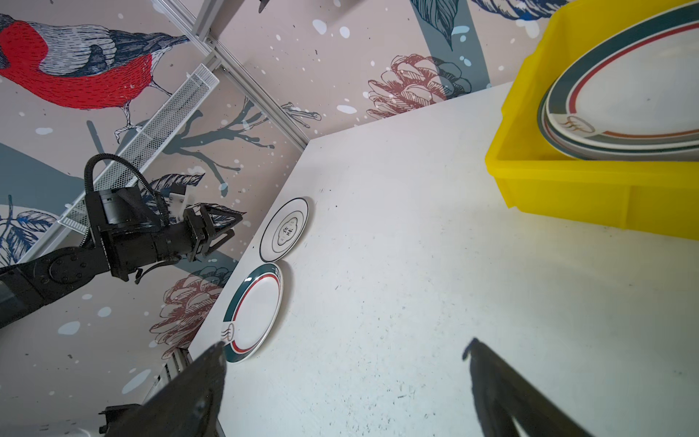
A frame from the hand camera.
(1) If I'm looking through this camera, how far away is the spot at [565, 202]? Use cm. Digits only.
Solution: 24.7
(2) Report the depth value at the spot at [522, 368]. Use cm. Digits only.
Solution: 23.5
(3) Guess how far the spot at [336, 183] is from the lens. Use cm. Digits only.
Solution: 61.9
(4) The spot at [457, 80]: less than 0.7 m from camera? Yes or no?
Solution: Yes
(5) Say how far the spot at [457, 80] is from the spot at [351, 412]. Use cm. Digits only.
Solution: 56.3
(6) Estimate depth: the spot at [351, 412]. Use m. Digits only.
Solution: 0.312
